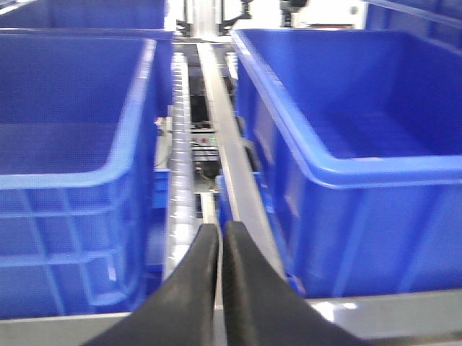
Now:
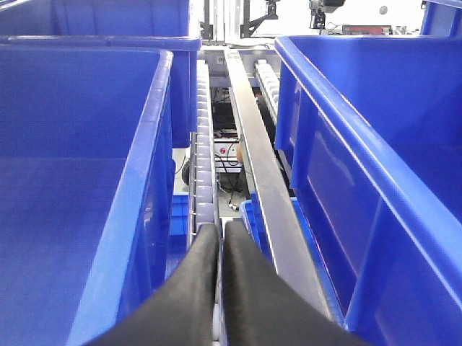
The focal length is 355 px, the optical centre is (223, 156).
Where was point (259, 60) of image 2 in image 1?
[228, 53]
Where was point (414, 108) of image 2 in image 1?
[340, 84]
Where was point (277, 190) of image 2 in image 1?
[229, 135]
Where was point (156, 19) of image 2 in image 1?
[138, 16]
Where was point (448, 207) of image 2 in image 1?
[356, 151]
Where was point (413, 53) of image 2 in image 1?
[335, 41]
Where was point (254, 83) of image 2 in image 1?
[225, 73]
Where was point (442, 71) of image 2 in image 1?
[358, 55]
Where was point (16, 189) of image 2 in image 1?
[35, 145]
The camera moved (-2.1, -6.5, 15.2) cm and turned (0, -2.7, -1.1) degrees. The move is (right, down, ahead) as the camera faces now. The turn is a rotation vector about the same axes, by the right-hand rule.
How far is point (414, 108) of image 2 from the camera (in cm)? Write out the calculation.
Same point in image 1: (340, 84)
Lens distortion: small
With the camera's turn undone = (340, 84) rotated by (0, 2.7, 1.1) degrees = (360, 85)
Parallax in x = 360 - 414 = -54 px
Pixels from centre = 360 - 223 = 137 px
Depth = (focal length * move right - pixels from centre * move ahead) / parallax = (355 * (-2.1) - 137 * 15.2) / (-54) = (-745.5 - 2082.4) / (-54) = -2827.9 / (-54) = 52.4 cm
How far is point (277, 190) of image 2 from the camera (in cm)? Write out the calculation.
Same point in image 1: (229, 135)
Lens distortion: small
With the camera's turn undone = (229, 135) rotated by (0, 2.7, 1.1) degrees = (246, 135)
Parallax in y = 135 - 190 = -55 px
Pixels from centre = 135 - 156 = -21 px
Depth = (focal length * move down - pixels from centre * move ahead) / parallax = (355 * (-6.5) - (-21) * 15.2) / (-55) = (-2307.5 - (-319.2)) / (-55) = -1988.3 / (-55) = 36.2 cm
